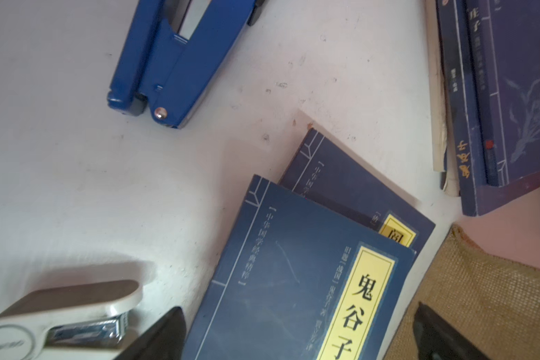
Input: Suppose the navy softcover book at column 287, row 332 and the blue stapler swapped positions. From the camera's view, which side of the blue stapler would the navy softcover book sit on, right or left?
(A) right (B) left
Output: (B) left
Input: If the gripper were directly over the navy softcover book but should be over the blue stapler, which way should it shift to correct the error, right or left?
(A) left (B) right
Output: (A) left
